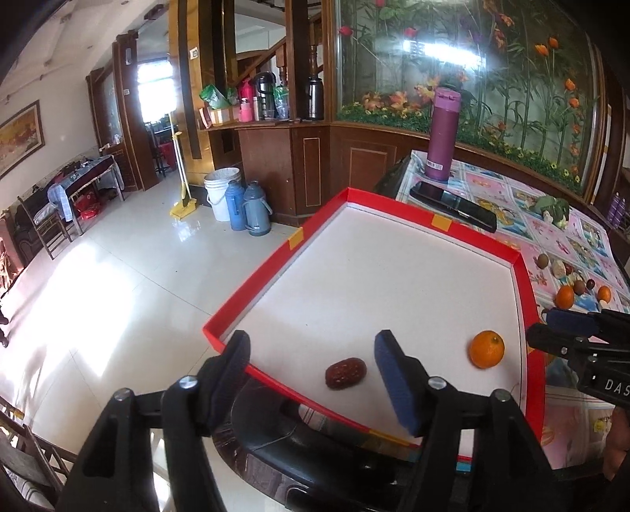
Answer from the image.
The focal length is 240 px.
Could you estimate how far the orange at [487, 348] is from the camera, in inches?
Roughly 5.7in from the viewpoint.
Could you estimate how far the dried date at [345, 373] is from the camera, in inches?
Roughly 5.8in from the viewpoint.
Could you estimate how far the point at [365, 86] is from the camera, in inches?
Roughly 43.7in from the viewpoint.
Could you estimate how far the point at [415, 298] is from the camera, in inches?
Roughly 8.3in from the viewpoint.
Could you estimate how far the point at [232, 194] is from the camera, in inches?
Roughly 61.1in from the viewpoint.
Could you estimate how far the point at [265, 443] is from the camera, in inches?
Roughly 5.0in from the viewpoint.
